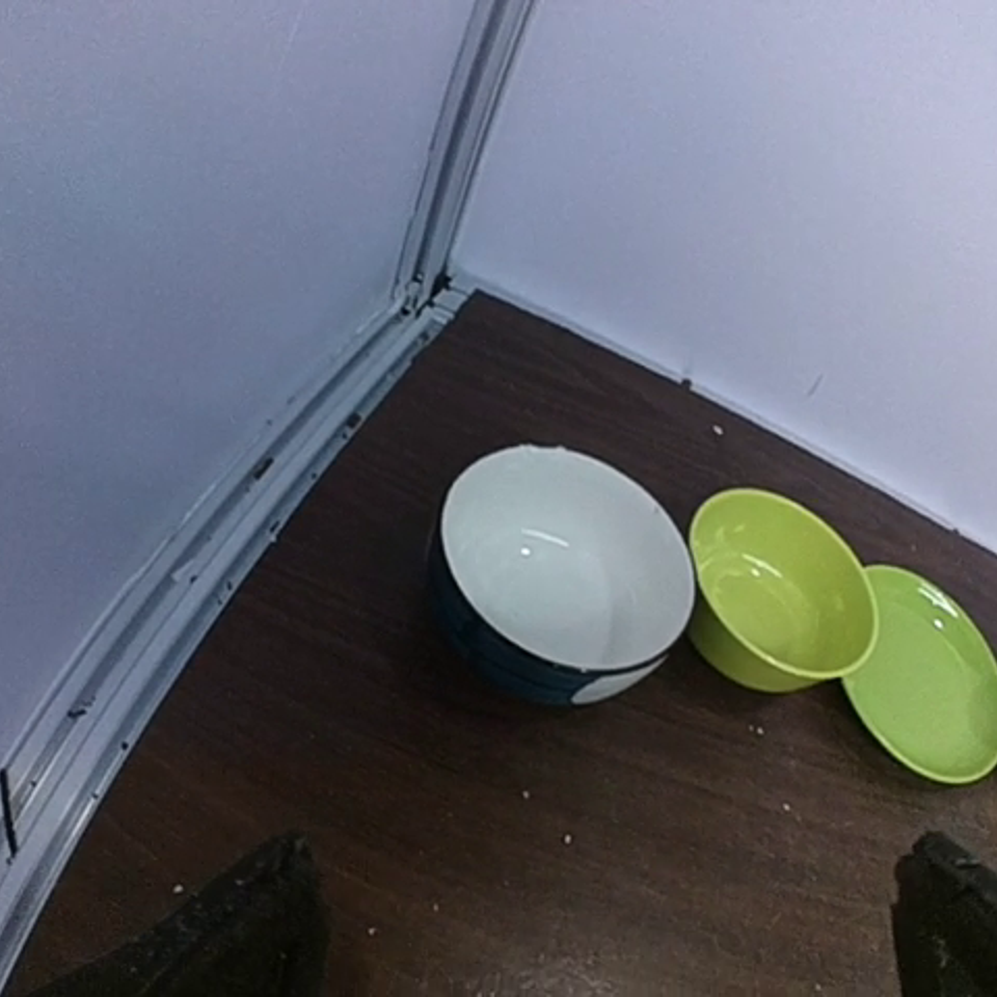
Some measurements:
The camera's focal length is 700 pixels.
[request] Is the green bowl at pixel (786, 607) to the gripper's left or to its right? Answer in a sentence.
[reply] For alignment with the green bowl at pixel (786, 607), the direction of travel is right.
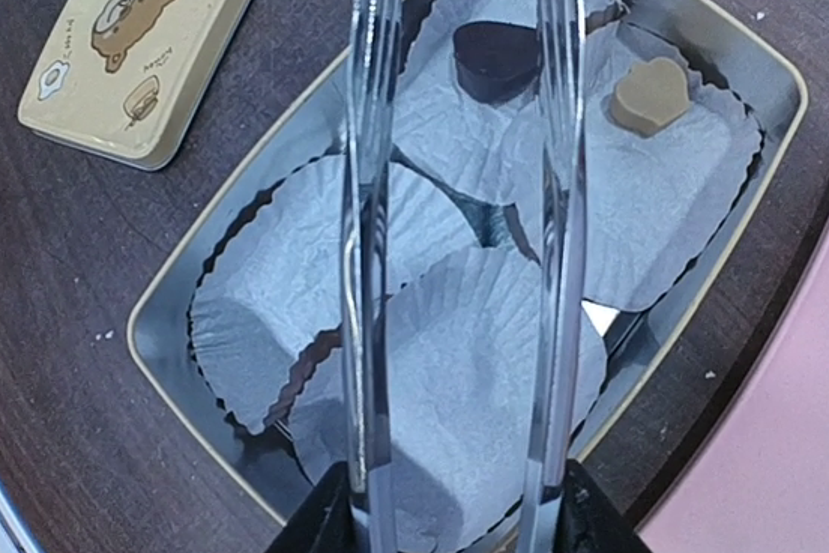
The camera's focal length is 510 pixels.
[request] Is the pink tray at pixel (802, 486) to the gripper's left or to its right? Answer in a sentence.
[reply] For alignment with the pink tray at pixel (802, 486), the direction of travel is right.
